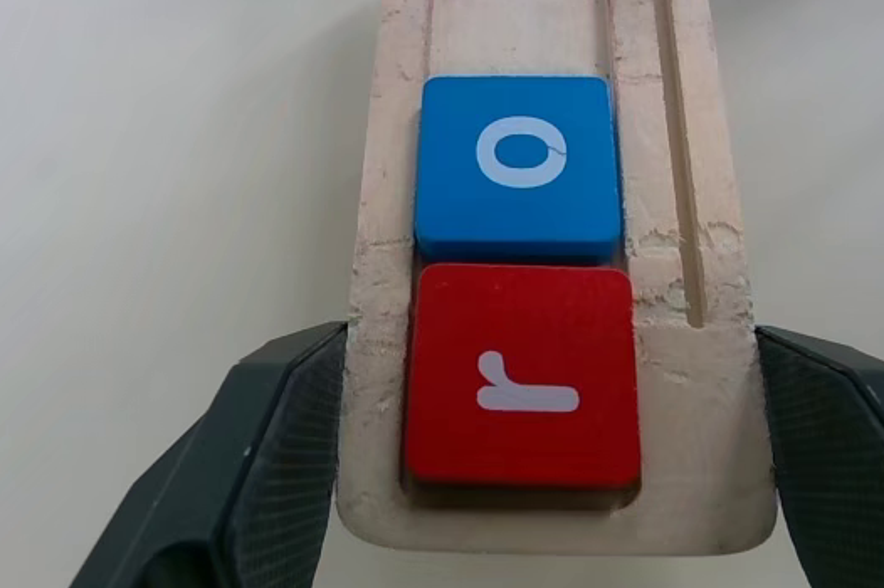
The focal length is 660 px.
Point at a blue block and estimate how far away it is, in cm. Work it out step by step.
Position in the image: (515, 160)
Edge pixels: (419, 168), (617, 168)
Apparent span = 617 - 419 = 198 px
Physical span: about 3.1 cm
Depth = focal length * physical span / apparent span = 660 * 3.1 / 198 = 10.3 cm
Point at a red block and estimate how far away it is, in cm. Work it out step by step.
Position in the image: (523, 373)
Edge pixels: (410, 374), (635, 380)
Apparent span = sqrt((635 - 410)^2 + (380 - 374)^2) = 225 px
Physical span: about 3.0 cm
Depth = focal length * physical span / apparent span = 660 * 3.0 / 225 = 8.8 cm
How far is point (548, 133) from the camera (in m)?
0.104
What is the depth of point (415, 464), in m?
0.083
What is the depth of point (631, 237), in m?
0.101
